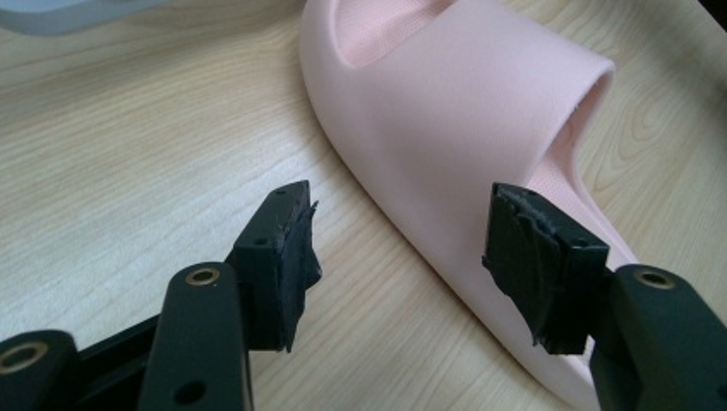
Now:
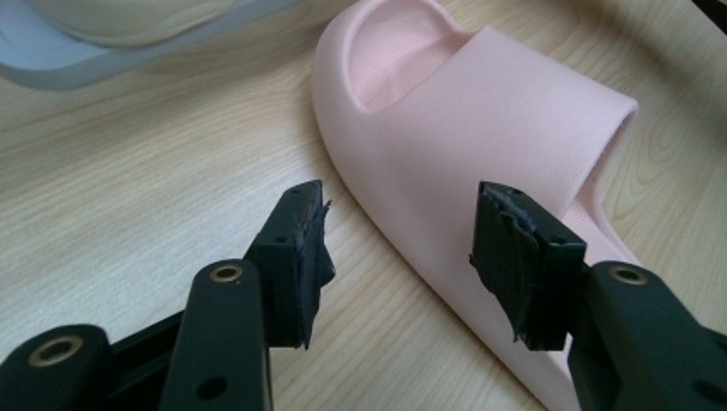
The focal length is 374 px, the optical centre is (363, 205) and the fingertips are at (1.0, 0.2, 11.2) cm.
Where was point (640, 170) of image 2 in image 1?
[622, 146]
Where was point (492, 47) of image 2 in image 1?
[476, 8]
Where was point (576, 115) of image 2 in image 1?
[552, 71]
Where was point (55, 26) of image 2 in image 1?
out of view
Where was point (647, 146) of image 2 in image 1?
[630, 124]
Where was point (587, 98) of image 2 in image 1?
[562, 56]
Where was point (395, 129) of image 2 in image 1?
[379, 84]
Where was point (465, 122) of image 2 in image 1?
[446, 78]
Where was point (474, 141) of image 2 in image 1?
[454, 96]
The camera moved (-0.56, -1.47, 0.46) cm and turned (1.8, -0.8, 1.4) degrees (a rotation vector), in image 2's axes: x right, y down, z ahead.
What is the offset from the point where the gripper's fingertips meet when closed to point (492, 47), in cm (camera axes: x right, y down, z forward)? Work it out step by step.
In image 1: (476, 8)
Lens distortion: small
Corrected for the turn = (476, 8) rotated by (-1.8, 0.8, -1.4) degrees = (475, 19)
Parallax in y = 19 - 47 = -28 px
Pixels from centre = 19 - 205 = -186 px
Depth = (focal length · move down - pixels from centre · move ahead) / parallax = (374 · (-1.47) - (-186) · 0.46) / (-28) = (-549.78 - (-85.56)) / (-28) = -464.22 / (-28) = 16.6 cm
Right of the camera = (x - centre x) · depth / focal length = (492 - 363) · 16.6 / 374 = 5.7 cm
Down from the camera = (y - centre y) · depth / focal length = (47 - 205) · 16.6 / 374 = -7.0 cm
From the fingertips = (right, down, depth) - fingertips = (5.7, -7.0, 16.6) - (1.0, 0.2, 11.2) = (4.7, -7.2, 5.4) cm
Would the fingertips close on that exact spot? no
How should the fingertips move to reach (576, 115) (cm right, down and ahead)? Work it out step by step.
In image 1: (552, 71)
Lens distortion: small
Corrected for the turn = (552, 71) rotated by (-1.8, 0.8, -1.4) degrees = (553, 79)
Parallax in y = 79 - 115 = -36 px
Pixels from centre = 79 - 205 = -126 px
Depth = (focal length · move down - pixels from centre · move ahead) / parallax = (374 · (-1.47) - (-126) · 0.46) / (-36) = (-549.78 - (-57.96)) / (-36) = -491.82 / (-36) = 13.7 cm
Right of the camera = (x - centre x) · depth / focal length = (576 - 363) · 13.7 / 374 = 7.8 cm
Down from the camera = (y - centre y) · depth / focal length = (115 - 205) · 13.7 / 374 = -3.3 cm
From the fingertips = (right, down, depth) - fingertips = (7.8, -3.3, 13.7) - (1.0, 0.2, 11.2) = (6.8, -3.5, 2.5) cm
Would the fingertips close on that exact spot? no
